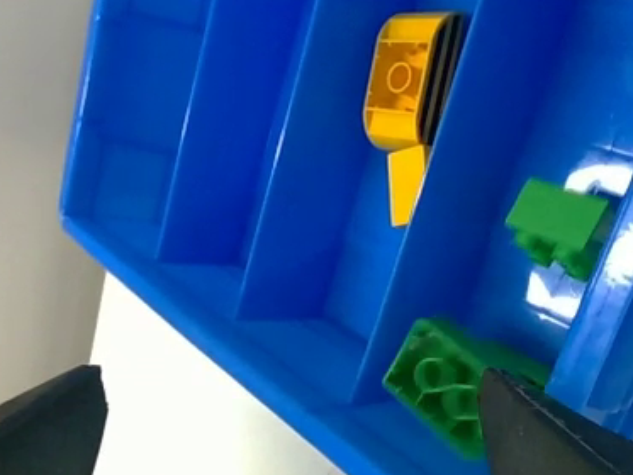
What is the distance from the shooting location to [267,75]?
15.08 inches

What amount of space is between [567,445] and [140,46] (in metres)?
0.378

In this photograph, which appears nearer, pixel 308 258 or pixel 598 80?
pixel 598 80

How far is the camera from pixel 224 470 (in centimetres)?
42.0

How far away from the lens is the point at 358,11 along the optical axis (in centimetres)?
30.3

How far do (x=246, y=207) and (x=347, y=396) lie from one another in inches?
6.57

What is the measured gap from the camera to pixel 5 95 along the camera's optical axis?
520 mm

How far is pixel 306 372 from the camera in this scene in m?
0.282

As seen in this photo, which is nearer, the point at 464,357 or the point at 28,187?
the point at 464,357

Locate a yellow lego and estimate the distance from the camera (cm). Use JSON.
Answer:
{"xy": [406, 85], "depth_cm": 29.5}

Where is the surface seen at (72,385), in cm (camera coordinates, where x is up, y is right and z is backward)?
(-3.0, -4.9, -13.0)

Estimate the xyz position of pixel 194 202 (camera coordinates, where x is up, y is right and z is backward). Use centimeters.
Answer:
(1.9, -6.9, -37.8)

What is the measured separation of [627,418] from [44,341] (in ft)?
1.675

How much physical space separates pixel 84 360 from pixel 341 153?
1.334 feet

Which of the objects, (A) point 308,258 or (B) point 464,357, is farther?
(A) point 308,258

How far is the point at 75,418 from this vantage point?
0.130 m

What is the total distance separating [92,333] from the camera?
0.617 meters

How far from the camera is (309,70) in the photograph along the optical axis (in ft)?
0.978
